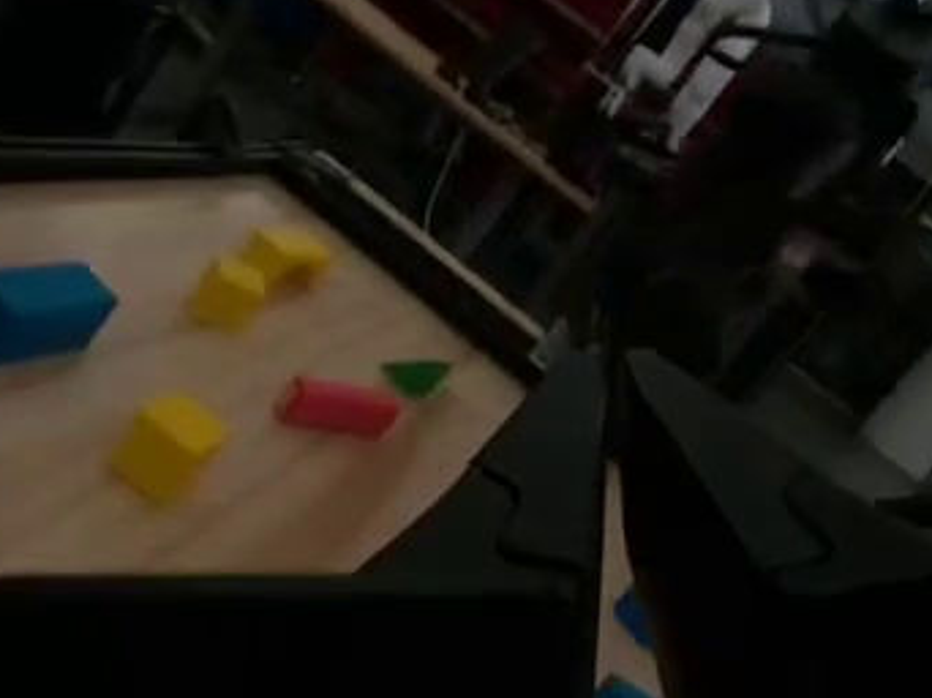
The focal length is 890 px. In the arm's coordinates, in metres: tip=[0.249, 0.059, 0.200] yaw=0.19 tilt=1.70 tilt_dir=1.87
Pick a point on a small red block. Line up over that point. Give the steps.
Small red block: pixel (328, 407)
Spot straight below the gripper: below the image
Gap right in the image ≈ -0.014 m
Gap up in the image ≈ 0.353 m
Image right, in the arm's axes = (cos(yaw), sin(yaw)) = (cos(0.19), sin(0.19)) = (0.982, 0.189)
Image up, in the arm's axes = (-sin(yaw), cos(yaw)) = (-0.189, 0.982)
Move = gap right × image right + gap up × image up = -0.014 × (0.982, 0.189) + 0.353 × (-0.189, 0.982) = (-0.080, 0.344) m
New position = tip + move = (0.249, 0.059) + (-0.080, 0.344) = (0.169, 0.403) m
Distance to move = √((-0.080)² + 0.344²) = 0.353 m
Lined up to begin with (within 0.02 m)? 0.353 ≥ 0.02, so no
